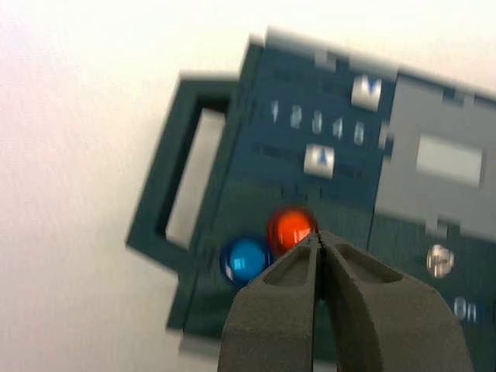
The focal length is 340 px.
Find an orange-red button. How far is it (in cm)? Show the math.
Pixel: (291, 224)
Edge pixels: (269, 241), (307, 212)
Span in the image = √((307 − 269)² + (241 − 212)²) = 48 px
Real span ≈ 3.0 cm
Distance = focal length × real span / span in the image = 340 × 3.0 / 48 = 21.2 cm
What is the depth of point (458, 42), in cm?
27.7
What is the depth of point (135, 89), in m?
0.30
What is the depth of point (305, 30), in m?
0.30
